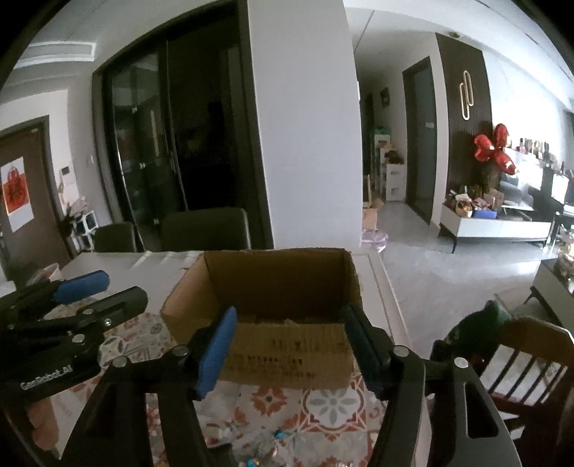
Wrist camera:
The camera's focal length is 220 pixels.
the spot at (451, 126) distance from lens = 152 cm
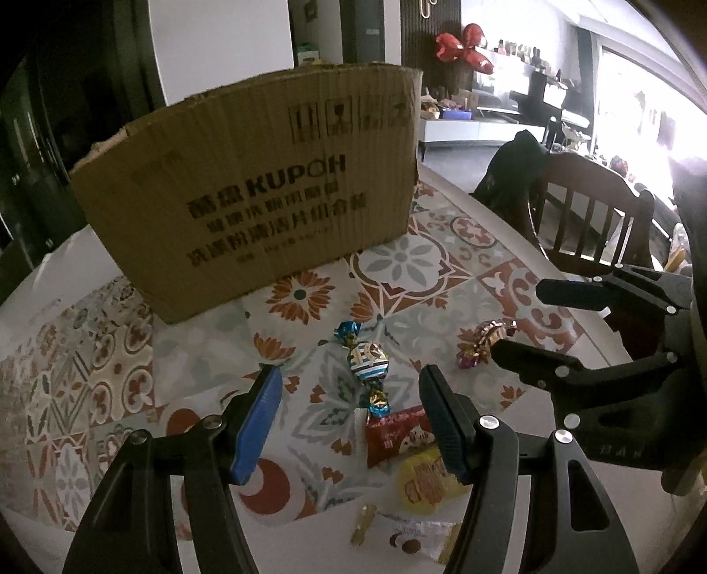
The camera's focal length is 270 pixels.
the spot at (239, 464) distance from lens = 6 cm
